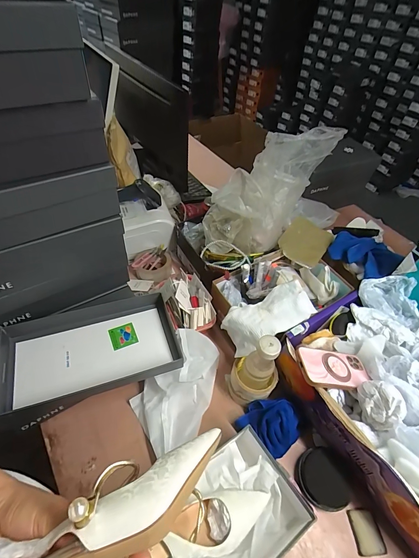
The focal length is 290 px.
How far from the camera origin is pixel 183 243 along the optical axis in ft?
2.630

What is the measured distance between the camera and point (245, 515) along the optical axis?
0.448 m

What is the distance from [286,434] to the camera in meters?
0.529

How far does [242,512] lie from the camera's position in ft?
1.476

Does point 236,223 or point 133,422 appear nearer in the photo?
point 133,422

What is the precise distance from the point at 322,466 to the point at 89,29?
1.861m

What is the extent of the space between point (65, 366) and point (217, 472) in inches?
12.72

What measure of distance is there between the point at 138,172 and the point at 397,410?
0.952m

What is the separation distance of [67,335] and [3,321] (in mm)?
113

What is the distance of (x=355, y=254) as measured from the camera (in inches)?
28.24

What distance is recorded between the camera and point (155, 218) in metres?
0.781

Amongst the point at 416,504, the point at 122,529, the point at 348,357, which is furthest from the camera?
the point at 348,357

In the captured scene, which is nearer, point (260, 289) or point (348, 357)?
point (348, 357)

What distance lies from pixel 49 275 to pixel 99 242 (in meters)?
0.109

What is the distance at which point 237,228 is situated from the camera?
2.246 feet

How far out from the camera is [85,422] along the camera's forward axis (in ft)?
1.861

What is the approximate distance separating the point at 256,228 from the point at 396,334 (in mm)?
360

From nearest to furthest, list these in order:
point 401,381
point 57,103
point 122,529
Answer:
point 122,529
point 57,103
point 401,381

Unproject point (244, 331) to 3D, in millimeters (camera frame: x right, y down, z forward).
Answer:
(71, 107, 591)

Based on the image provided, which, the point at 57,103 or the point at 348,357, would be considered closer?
the point at 57,103

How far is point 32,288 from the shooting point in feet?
1.744

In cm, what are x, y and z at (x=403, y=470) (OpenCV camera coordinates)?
(27.8, 27.5, 41.6)

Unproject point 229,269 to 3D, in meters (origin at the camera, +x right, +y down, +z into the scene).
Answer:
(0.049, -0.024, 0.696)
